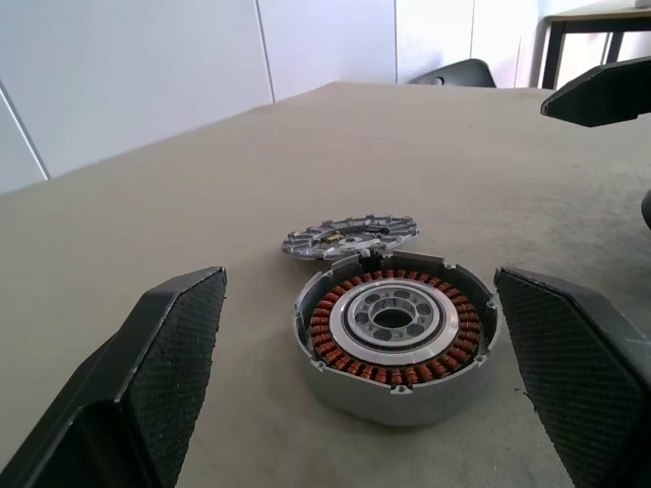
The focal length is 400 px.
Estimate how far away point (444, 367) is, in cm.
15.2
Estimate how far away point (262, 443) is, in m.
0.162
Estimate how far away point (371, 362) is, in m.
0.158
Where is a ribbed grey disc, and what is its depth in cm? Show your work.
Pixel: (336, 239)
Edge pixels: (281, 247), (417, 228)
Size in pixels = √((417 − 281)² + (247 − 228)²) = 137 px
Physical size ≈ 8.7 cm
Distance = focal length × physical size / size in pixels = 400 × 8.7 / 137 = 25.4 cm
